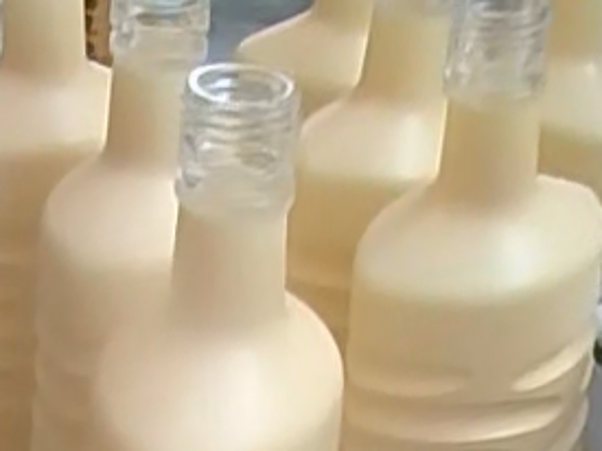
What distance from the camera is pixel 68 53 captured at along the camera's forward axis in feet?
1.49

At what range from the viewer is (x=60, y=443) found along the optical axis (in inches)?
17.22

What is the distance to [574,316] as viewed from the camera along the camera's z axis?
0.42 meters

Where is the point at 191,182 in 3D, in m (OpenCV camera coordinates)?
(-0.028, -0.011, 0.324)

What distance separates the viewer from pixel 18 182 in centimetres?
45.2

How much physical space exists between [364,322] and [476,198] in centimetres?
5.5

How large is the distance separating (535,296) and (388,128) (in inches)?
3.95

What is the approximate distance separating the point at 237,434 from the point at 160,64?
134 millimetres

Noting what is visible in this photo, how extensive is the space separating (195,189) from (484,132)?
0.11m

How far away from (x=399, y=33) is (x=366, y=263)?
103 millimetres

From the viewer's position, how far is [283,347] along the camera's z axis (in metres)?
0.34

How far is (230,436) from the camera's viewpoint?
12.71 inches

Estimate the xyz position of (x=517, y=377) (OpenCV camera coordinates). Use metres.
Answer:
(0.071, 0.050, 0.418)

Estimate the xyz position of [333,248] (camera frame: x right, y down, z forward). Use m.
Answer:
(0.012, 0.009, 0.478)

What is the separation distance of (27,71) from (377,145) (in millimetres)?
131

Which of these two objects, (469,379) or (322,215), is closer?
(469,379)

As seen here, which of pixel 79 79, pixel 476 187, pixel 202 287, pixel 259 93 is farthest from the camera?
pixel 79 79

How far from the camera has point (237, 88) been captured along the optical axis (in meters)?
0.31

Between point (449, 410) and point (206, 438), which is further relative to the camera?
point (449, 410)

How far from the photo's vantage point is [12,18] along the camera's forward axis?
0.45 meters

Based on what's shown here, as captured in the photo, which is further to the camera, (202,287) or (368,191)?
(368,191)

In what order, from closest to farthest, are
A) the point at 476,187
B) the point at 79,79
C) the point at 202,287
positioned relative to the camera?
the point at 202,287 < the point at 476,187 < the point at 79,79

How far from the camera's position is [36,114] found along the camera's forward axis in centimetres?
45.5
